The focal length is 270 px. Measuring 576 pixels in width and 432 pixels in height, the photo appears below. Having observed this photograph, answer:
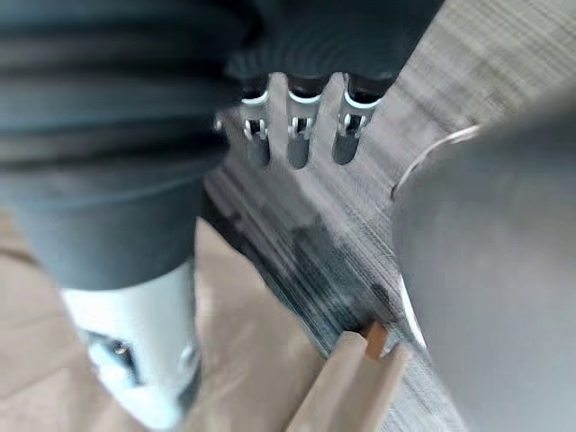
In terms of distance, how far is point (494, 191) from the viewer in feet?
0.355

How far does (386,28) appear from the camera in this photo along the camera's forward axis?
0.065 meters

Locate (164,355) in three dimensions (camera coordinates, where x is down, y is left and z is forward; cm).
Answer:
(4.4, 4.0, 9.3)

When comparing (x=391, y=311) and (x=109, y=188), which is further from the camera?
(x=391, y=311)

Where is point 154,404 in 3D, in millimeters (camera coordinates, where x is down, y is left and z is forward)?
(72, 51, 109)

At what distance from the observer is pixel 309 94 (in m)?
0.129

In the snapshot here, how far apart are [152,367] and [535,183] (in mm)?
150

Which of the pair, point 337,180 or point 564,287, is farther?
point 337,180

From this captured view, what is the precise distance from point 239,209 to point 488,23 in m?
0.620

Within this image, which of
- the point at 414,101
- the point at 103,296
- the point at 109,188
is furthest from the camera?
the point at 414,101

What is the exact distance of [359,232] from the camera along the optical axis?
0.595 metres

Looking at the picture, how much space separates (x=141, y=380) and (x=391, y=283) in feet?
1.837

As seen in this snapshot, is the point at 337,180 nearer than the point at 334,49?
No

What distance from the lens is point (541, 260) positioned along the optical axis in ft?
0.300

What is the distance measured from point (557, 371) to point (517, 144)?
3.19 inches

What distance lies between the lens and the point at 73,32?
3.9 centimetres

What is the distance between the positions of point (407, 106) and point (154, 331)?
602 millimetres

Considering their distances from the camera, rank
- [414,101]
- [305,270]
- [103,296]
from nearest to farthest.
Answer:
[103,296] → [414,101] → [305,270]

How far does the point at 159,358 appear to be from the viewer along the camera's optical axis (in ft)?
0.306

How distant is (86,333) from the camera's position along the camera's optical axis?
8.4cm

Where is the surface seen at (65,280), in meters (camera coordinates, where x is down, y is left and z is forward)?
(0.014, 0.056, 0.071)

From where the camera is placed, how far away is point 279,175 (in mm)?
663

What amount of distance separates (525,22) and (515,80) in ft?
0.318
